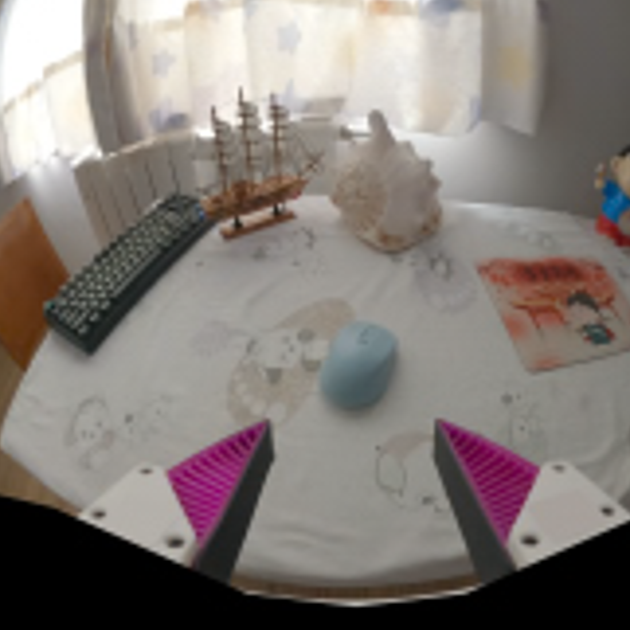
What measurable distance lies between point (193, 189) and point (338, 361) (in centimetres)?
70.8

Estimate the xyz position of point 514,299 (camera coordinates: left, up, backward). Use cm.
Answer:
(-26.3, 1.8, -39.9)

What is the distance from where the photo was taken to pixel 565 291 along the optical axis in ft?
1.309

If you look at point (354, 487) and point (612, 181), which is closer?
point (354, 487)

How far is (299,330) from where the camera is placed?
39.2 centimetres

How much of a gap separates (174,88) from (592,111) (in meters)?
1.076

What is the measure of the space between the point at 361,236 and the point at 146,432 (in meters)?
0.396

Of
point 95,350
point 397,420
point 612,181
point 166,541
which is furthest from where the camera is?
point 612,181

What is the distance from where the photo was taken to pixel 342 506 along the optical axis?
0.249 metres

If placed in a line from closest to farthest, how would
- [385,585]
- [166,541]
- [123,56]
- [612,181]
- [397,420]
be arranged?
[166,541]
[385,585]
[397,420]
[612,181]
[123,56]

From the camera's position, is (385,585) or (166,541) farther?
(385,585)

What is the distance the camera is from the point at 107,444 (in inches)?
11.25

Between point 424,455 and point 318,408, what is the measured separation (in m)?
0.108

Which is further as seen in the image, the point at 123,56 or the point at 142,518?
the point at 123,56

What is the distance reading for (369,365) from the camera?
307 millimetres

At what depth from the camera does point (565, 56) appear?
1.445 feet

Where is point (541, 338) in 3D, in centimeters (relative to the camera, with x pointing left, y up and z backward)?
(-27.2, -3.2, -34.9)

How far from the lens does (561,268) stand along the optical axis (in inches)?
17.20

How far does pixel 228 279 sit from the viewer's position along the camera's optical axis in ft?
1.515

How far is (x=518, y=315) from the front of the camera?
0.378m

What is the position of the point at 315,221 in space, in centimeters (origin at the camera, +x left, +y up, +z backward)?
(0.2, 15.7, -56.2)

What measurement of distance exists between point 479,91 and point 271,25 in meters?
0.462

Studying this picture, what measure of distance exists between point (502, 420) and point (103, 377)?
1.435 feet
